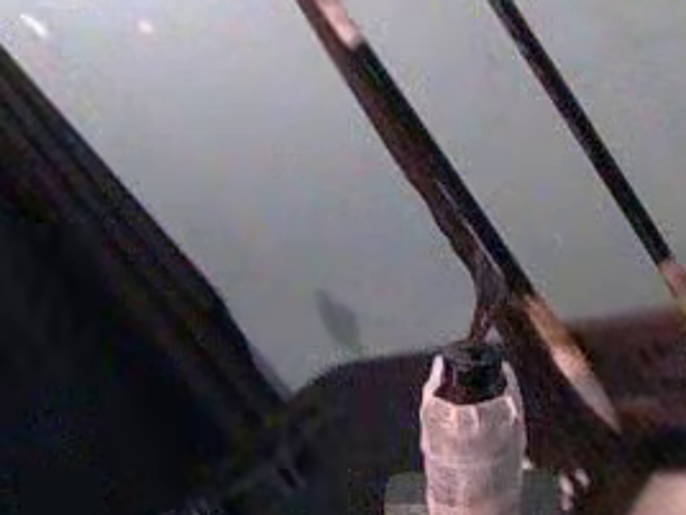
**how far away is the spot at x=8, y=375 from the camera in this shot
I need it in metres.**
1.037 meters

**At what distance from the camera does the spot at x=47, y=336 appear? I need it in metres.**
1.062 meters

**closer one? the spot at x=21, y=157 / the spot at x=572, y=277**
the spot at x=572, y=277

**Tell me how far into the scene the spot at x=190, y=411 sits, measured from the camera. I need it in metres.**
1.117 meters

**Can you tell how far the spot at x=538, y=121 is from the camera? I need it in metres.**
0.632 meters

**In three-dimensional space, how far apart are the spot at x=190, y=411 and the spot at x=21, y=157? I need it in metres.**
0.323 meters

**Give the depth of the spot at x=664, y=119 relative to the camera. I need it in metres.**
0.562 meters

